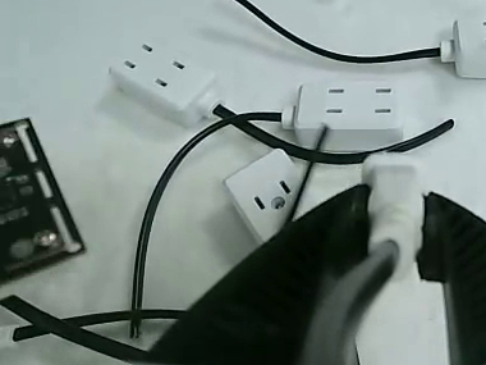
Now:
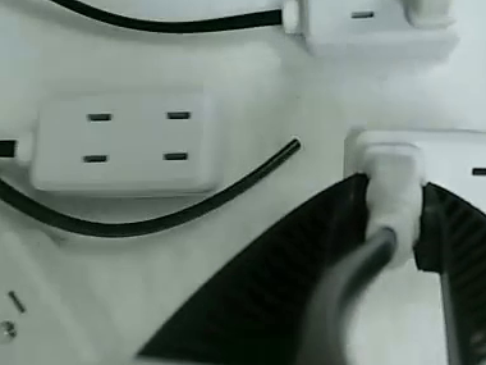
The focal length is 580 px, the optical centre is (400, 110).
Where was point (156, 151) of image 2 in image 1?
[370, 109]
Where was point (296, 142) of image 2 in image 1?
[451, 121]
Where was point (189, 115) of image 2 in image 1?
[390, 90]
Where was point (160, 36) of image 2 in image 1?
[363, 66]
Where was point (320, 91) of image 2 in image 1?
[465, 94]
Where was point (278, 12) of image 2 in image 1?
[438, 48]
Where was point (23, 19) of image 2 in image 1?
[282, 59]
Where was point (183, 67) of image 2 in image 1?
[377, 82]
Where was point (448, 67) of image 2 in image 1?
out of view
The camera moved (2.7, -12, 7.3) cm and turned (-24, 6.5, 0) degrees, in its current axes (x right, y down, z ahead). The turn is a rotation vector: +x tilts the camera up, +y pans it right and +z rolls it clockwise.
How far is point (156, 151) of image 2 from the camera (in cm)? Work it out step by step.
In image 1: (370, 109)
Lens distortion: small
With the camera's turn undone = (370, 109) rotated by (24, -6.5, 0) degrees = (296, -152)
Shift in y = -152 - 151 = -303 px
Pixels from centre = -152 - 110 = -262 px
Depth = (focal length × move down - pixels from centre × move ahead) / shift = (580 × (-12) - (-262) × 7.3) / (-303) = (-6960 - (-1912.6)) / (-303) = -5047.4 / (-303) = 16.7 cm
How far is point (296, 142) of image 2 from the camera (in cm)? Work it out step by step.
In image 1: (451, 121)
Lens distortion: small
With the camera's turn undone = (451, 121) rotated by (24, -6.5, 0) degrees = (386, -135)
Shift in y = -135 - 142 = -277 px
Pixels from centre = -135 - 110 = -245 px
Depth = (focal length × move down - pixels from centre × move ahead) / shift = (580 × (-12) - (-245) × 7.3) / (-277) = (-6960 - (-1788.5)) / (-277) = -5171.5 / (-277) = 18.7 cm
